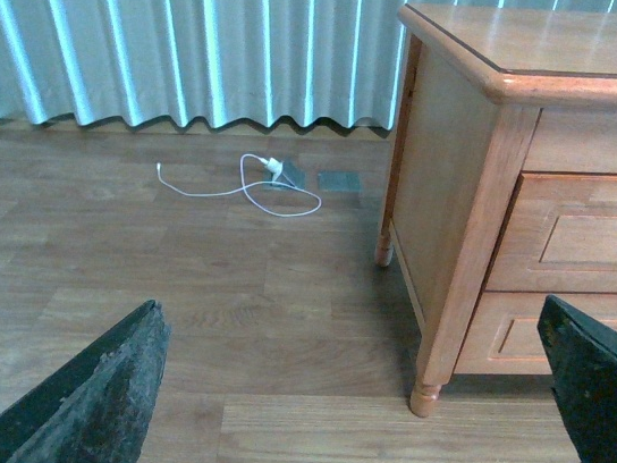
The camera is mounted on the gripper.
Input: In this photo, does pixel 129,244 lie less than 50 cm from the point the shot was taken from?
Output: No
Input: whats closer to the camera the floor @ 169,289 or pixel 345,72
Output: The floor @ 169,289
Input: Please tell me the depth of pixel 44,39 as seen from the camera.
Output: 136.4 cm
